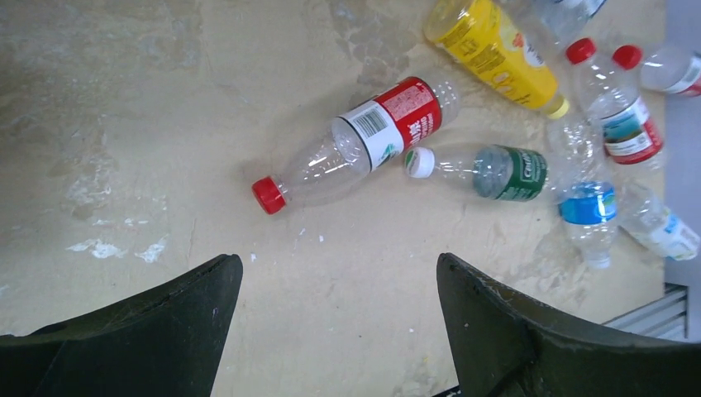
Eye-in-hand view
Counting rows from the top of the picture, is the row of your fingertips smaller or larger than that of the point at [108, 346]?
The row number is smaller for the fingertips.
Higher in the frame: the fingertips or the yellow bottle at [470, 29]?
The yellow bottle at [470, 29] is higher in the frame.
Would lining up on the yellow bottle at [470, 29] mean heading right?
Yes.
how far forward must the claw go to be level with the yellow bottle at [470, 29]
28.0 centimetres or so.
